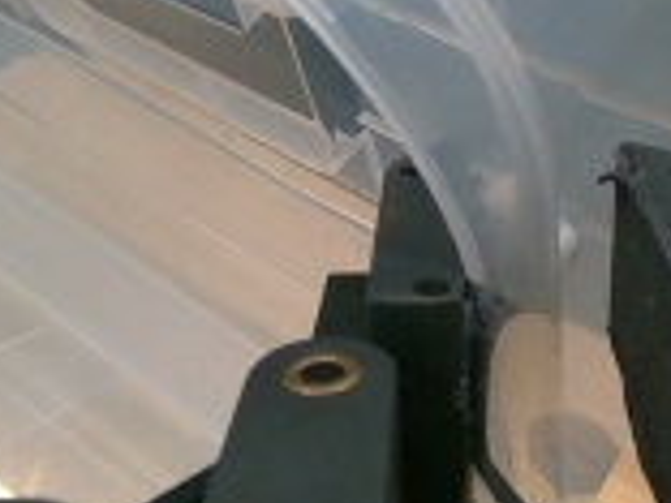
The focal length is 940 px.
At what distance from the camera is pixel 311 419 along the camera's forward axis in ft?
0.22

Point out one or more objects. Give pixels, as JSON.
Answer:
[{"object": "box lid", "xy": [501, 70]}]

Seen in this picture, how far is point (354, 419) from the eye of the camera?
0.07m

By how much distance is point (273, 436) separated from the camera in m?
0.07

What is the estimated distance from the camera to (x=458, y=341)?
7.8 cm
